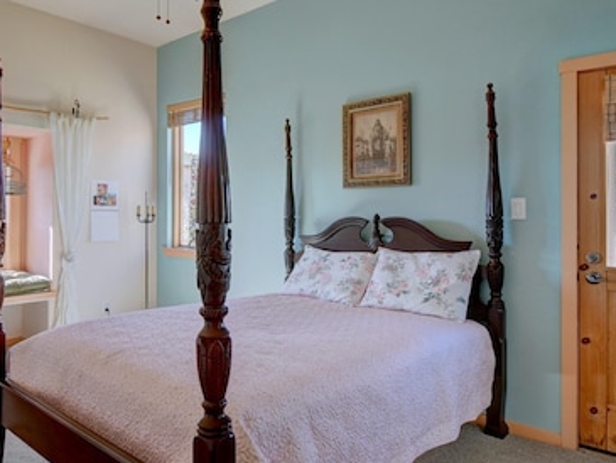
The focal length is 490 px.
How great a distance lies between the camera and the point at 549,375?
2.95 m

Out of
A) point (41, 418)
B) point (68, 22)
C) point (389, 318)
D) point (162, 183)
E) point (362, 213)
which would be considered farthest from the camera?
point (162, 183)

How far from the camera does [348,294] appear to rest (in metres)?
3.19

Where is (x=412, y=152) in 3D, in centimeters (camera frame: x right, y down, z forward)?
(69, -53, 340)

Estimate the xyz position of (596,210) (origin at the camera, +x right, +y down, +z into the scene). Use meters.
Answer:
(1.53, -0.12, 2.82)

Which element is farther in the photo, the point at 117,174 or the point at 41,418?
the point at 117,174

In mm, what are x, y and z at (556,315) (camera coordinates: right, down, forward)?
(1363, 458, 2928)

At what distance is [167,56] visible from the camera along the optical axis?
506cm

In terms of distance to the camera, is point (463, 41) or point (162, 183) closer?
point (463, 41)

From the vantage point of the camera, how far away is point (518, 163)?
3004mm

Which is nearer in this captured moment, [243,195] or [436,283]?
[436,283]

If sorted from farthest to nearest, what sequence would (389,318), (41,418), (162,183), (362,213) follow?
(162,183) > (362,213) > (389,318) > (41,418)

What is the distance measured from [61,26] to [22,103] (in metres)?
0.85

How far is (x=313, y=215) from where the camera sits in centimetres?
392

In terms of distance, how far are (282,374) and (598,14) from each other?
8.25 feet

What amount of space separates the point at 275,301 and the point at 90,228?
2460 millimetres

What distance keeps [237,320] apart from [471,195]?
1.64m

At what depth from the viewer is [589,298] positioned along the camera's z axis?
2.86 meters

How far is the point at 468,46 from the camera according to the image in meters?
3.15

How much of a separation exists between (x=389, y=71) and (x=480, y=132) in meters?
0.79

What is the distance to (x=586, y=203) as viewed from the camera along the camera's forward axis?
2834 millimetres

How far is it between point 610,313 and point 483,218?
0.80 metres

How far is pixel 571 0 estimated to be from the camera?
9.20 feet
